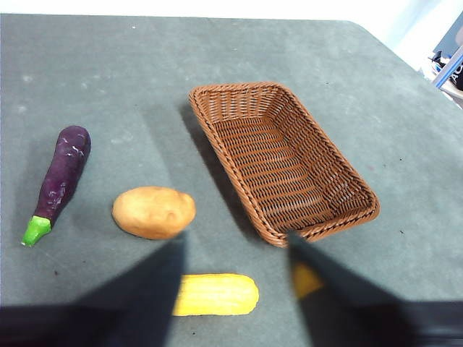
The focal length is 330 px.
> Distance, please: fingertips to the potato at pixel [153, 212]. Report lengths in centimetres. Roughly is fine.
Estimated at 25 cm.
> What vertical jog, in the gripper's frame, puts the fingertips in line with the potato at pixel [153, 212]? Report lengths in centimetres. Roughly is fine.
In the gripper's frame, the vertical correction needed to align with the potato at pixel [153, 212] is 9 cm down.
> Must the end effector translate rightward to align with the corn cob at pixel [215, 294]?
No
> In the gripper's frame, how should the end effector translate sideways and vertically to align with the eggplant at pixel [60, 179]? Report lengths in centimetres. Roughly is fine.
Aligning the claw with the eggplant at pixel [60, 179] in gripper coordinates takes 20 cm to the left and 7 cm down.
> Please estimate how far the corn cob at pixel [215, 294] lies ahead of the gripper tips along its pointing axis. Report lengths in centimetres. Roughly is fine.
Close to 16 cm.
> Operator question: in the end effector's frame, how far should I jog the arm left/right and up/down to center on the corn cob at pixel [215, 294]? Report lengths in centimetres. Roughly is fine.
Shift 2 cm to the left and 16 cm down.
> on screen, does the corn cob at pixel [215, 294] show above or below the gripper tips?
The corn cob at pixel [215, 294] appears below the gripper tips in the photo.
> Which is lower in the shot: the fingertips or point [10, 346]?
Point [10, 346] is lower in the shot.
